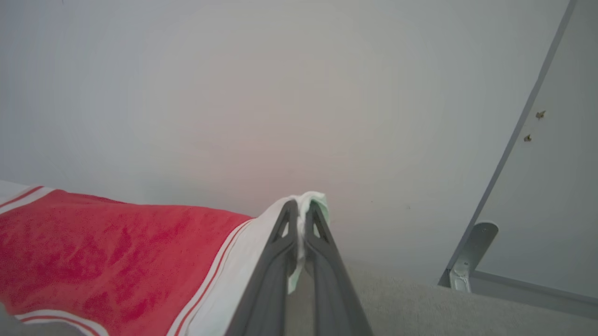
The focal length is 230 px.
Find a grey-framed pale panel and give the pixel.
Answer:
(551, 196)

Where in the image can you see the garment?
(102, 251)

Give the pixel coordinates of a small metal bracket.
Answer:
[469, 256]

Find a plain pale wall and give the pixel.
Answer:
(280, 93)

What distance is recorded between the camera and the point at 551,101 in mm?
255
